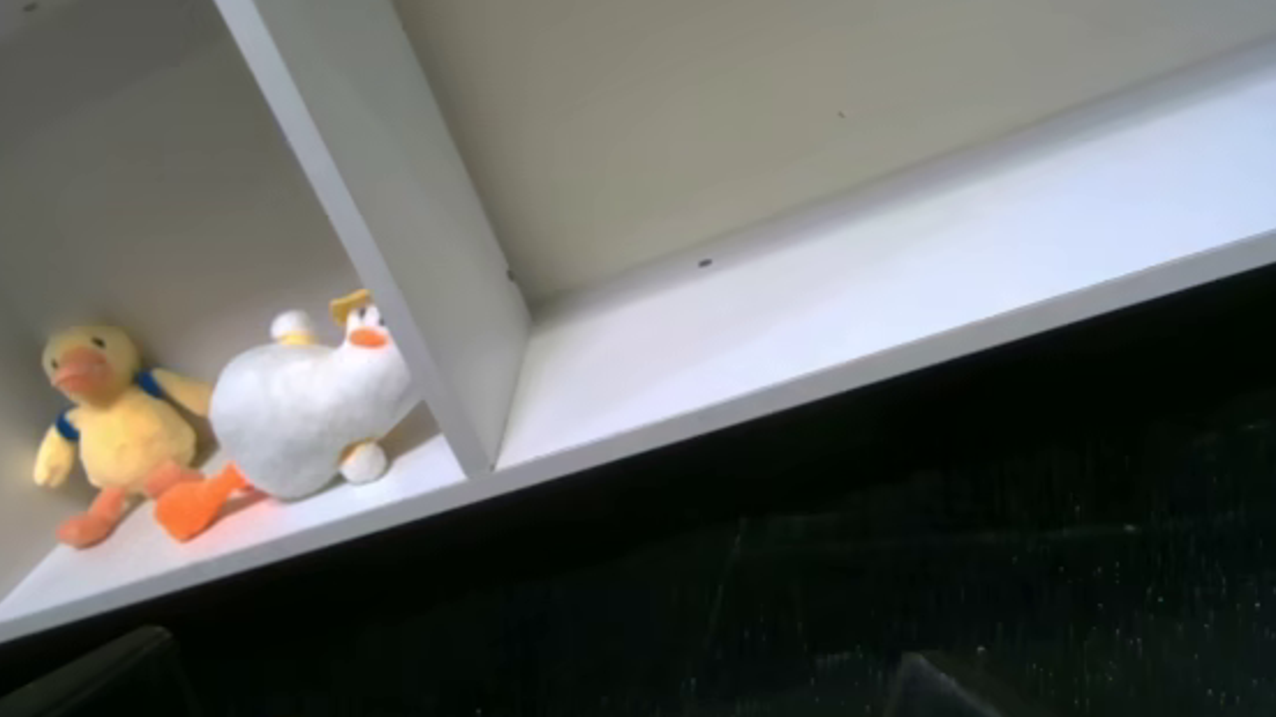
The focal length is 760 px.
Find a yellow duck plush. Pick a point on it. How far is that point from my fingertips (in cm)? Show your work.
Where the fingertips would meet: pixel (548, 649), depth ≈ 9.9 cm
Yellow duck plush: pixel (121, 429), depth ≈ 45.6 cm
Forward = object depth - fingertip depth = 45.6 - 9.9 = 35.7 cm
Right of the fingertips ≈ -25.7 cm
Down from the fingertips ≈ -2.3 cm
Total distance = √(forward² + right² + down²) = √(35.7² + (-25.7)² + (-2.3)²) = 44.0 cm
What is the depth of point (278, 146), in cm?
42.8
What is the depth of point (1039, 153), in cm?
38.9
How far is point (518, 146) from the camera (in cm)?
45.0
